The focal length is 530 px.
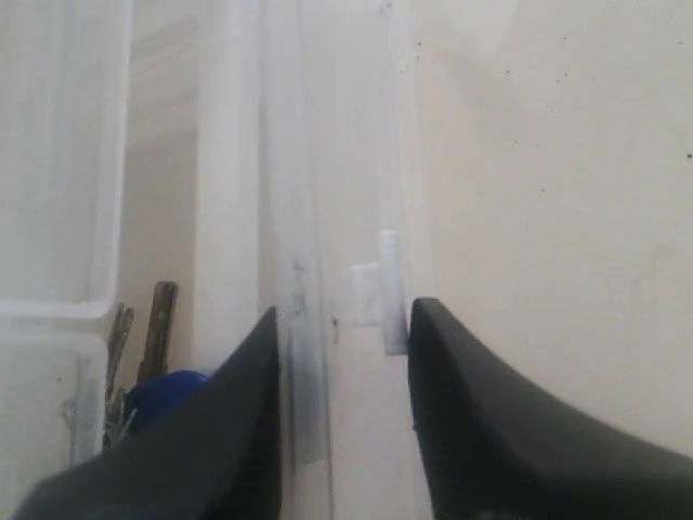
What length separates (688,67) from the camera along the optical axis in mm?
178

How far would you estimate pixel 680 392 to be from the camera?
0.534 feet

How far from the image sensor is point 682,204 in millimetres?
172
